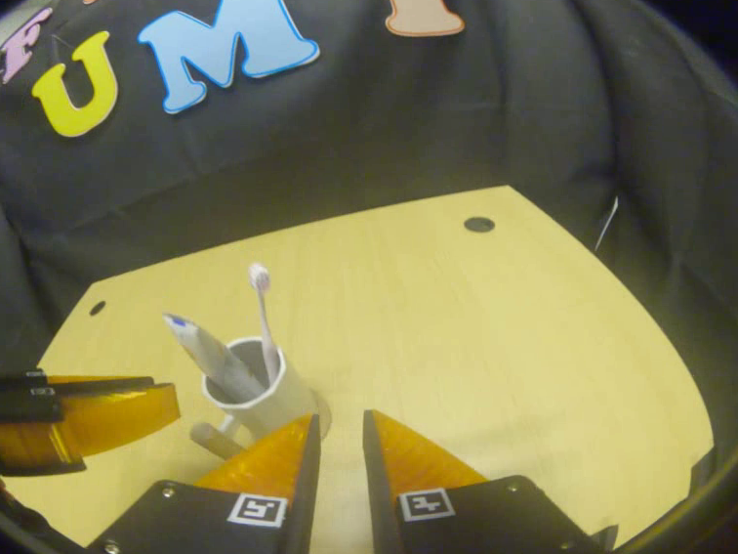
The camera sees the point at <436, 361> at a depth of 33.2 centimeters.
The distance separating the point at <339, 124> and the point at <477, 204> is roughly 31.6 centimeters.
The distance from the camera to the point at <166, 190> comes out to 56.7 centimeters.
